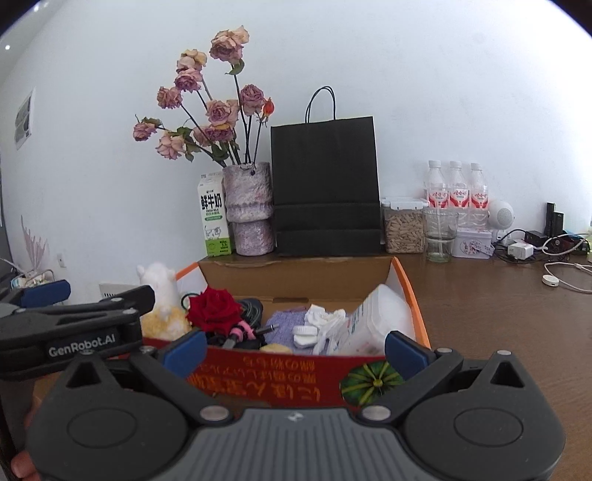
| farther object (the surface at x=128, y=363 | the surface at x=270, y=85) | the surface at x=270, y=85 |
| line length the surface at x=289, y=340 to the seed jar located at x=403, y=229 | 0.427 m |
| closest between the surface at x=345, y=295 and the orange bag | not in the image |
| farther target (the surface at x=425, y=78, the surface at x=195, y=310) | the surface at x=425, y=78 |
